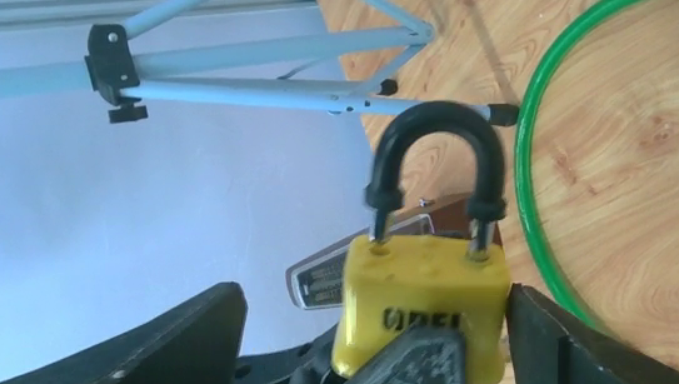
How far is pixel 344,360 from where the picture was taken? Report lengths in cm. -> 14.6
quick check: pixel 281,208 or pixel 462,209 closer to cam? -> pixel 462,209
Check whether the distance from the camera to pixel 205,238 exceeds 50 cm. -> Yep.
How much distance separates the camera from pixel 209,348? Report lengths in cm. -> 12.4
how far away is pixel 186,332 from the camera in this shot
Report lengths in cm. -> 11.1
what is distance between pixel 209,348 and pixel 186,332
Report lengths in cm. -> 1.4
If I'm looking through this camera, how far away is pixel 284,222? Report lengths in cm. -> 73.5
